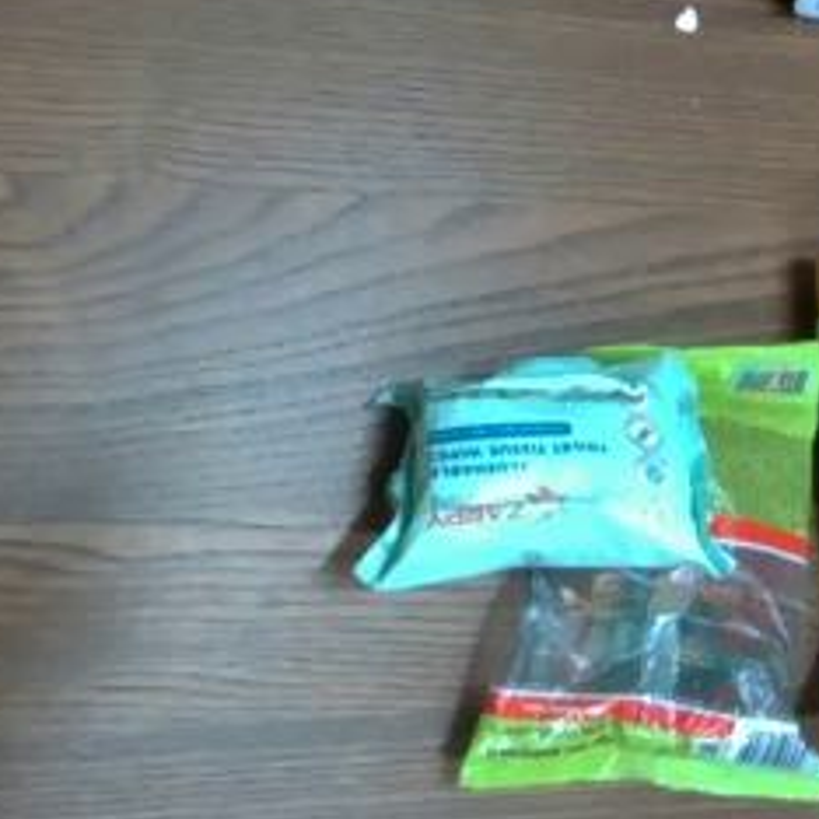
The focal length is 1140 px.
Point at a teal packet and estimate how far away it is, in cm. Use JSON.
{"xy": [547, 477], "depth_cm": 38.2}
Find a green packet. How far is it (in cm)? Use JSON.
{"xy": [656, 670], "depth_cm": 41.0}
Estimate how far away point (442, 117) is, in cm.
45.3
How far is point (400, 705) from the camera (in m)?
0.415
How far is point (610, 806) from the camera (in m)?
0.428
